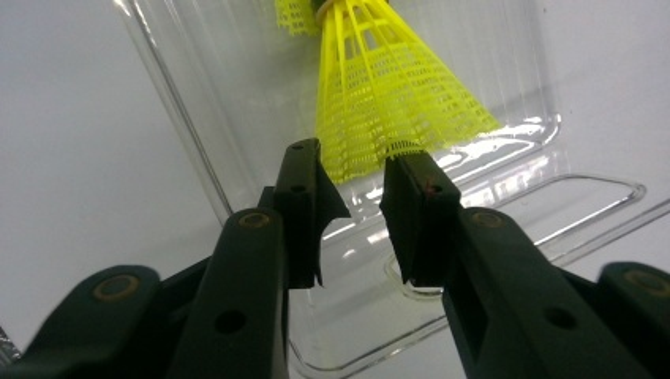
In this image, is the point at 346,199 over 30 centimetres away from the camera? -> No.
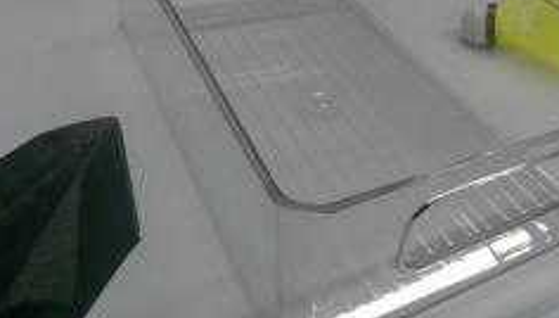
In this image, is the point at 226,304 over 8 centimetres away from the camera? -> Yes.
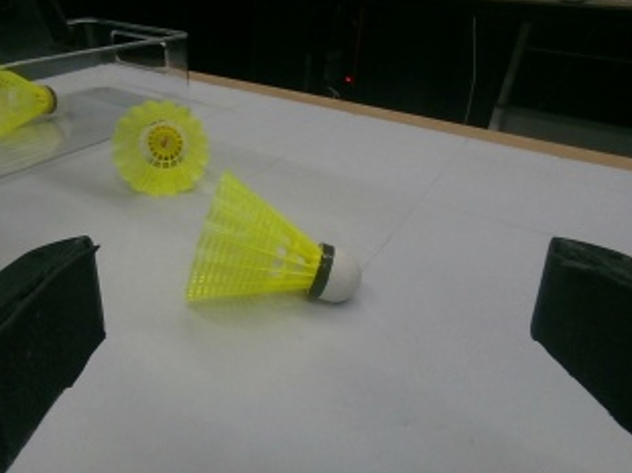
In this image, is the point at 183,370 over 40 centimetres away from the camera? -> No.
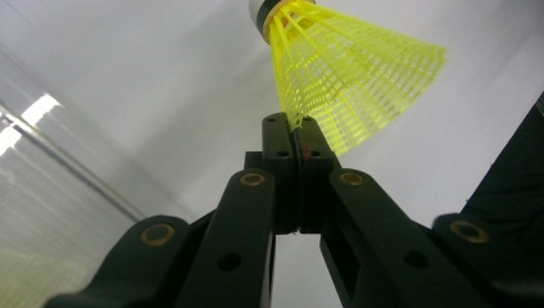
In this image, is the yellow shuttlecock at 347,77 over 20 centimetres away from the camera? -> No.
